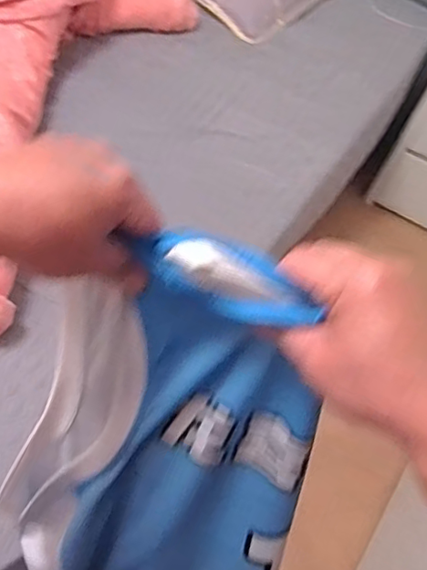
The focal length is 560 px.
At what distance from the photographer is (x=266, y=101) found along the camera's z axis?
160.0 cm

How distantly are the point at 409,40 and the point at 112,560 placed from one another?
1.74m

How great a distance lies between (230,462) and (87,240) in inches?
8.32

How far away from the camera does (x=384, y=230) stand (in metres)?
2.25

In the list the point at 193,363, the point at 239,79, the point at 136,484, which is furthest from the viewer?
the point at 239,79

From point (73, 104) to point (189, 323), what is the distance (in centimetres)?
123.4

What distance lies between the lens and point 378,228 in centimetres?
226.1

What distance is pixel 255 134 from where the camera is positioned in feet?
4.95

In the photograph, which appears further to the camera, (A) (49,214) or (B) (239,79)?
(B) (239,79)

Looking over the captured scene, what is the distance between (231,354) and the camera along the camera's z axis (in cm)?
39.0

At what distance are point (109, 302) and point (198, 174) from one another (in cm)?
107.4

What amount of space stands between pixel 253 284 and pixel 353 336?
7.1 centimetres

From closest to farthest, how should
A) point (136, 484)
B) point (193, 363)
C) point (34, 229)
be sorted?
point (34, 229) → point (193, 363) → point (136, 484)

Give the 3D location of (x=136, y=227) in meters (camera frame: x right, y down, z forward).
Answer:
(-0.048, -0.033, 0.340)

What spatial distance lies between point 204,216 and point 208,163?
13.8cm

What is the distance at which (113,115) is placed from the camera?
4.818 ft

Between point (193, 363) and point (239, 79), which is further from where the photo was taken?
point (239, 79)

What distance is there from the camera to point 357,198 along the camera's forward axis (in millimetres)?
2304

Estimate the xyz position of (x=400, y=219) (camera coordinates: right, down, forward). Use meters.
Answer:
(0.652, -0.219, 2.217)

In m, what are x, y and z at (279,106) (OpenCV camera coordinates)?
(0.159, -0.461, 1.598)

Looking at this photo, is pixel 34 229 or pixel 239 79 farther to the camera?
pixel 239 79

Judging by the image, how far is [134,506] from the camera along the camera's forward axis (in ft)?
1.57

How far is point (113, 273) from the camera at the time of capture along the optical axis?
360 millimetres
